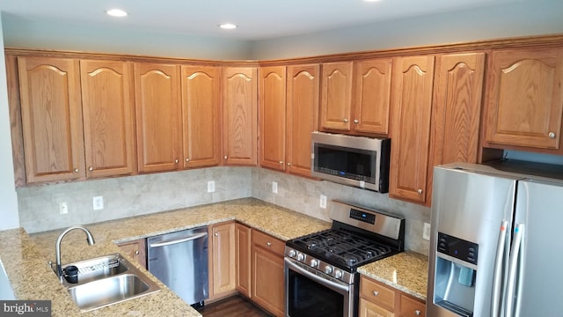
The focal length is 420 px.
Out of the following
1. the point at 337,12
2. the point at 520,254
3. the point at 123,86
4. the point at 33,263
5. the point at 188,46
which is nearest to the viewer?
the point at 520,254

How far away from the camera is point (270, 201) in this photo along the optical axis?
4.45 metres

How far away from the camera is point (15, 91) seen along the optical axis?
2920 millimetres

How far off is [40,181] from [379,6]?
268cm

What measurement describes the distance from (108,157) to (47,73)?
0.75 m

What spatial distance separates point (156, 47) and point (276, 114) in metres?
1.27

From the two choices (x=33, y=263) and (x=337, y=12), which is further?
(x=337, y=12)

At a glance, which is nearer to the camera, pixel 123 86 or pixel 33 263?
pixel 33 263

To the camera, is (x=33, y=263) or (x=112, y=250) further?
(x=112, y=250)

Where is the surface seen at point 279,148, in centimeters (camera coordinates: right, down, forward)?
(-2, -9, 376)

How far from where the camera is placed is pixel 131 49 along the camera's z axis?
3.69 m

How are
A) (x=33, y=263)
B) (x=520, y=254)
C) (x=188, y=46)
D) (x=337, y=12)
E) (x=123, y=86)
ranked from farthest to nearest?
(x=188, y=46), (x=123, y=86), (x=337, y=12), (x=33, y=263), (x=520, y=254)

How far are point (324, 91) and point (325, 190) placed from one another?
98cm

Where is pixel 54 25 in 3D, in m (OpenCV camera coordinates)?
(-1.79, -1.05, 3.31)

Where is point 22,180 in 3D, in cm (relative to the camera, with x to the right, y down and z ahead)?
(-187, 16, 302)

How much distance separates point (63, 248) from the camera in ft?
9.68

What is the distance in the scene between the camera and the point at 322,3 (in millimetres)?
2484

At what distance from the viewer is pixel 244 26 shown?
135 inches

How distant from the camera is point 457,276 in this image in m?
2.16

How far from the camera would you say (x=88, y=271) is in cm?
268

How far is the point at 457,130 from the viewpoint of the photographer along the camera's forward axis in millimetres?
2447

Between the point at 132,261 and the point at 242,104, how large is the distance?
5.95ft

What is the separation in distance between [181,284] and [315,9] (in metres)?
2.57
